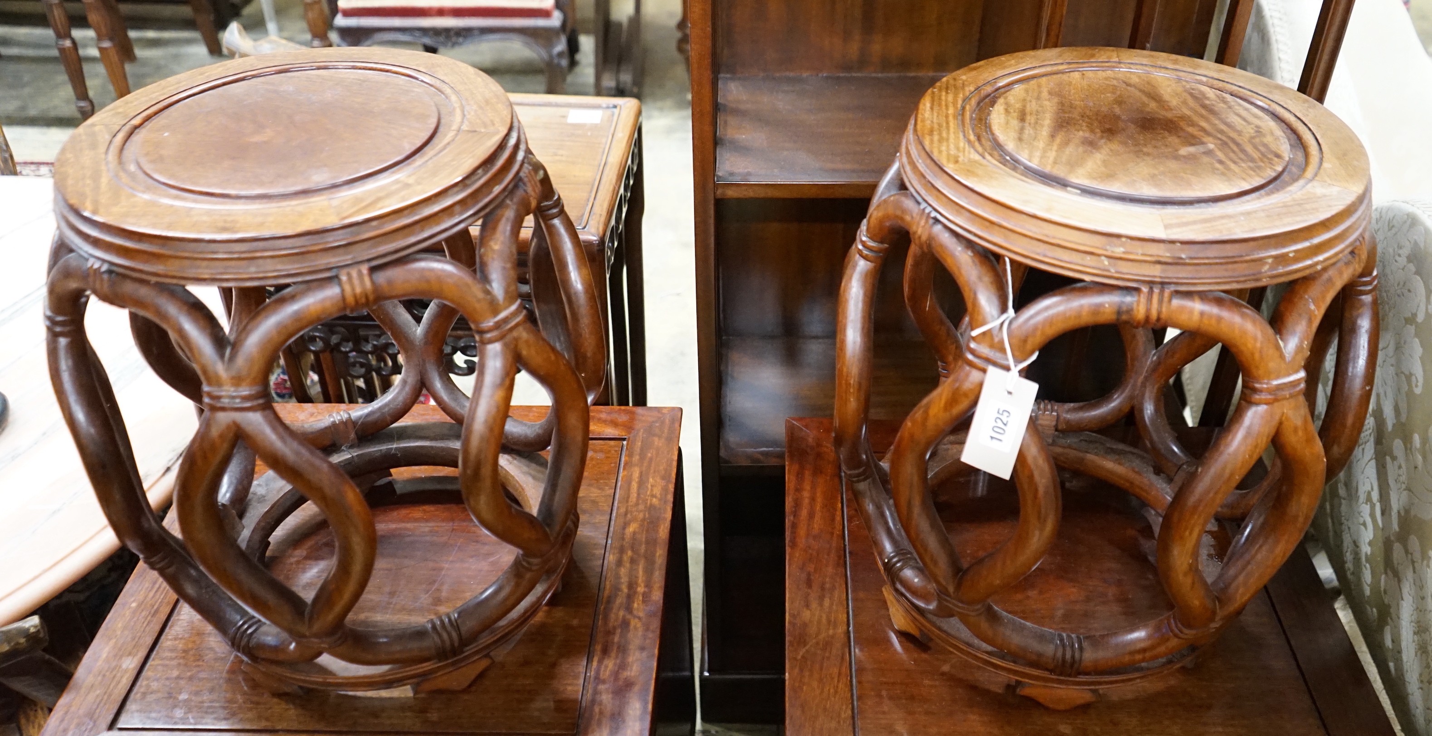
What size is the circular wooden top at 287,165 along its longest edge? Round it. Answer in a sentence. The estimated length of the circular wooden top at 287,165 is 14 inches.
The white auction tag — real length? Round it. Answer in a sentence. From one end to the other, the white auction tag is roughly 3 inches.
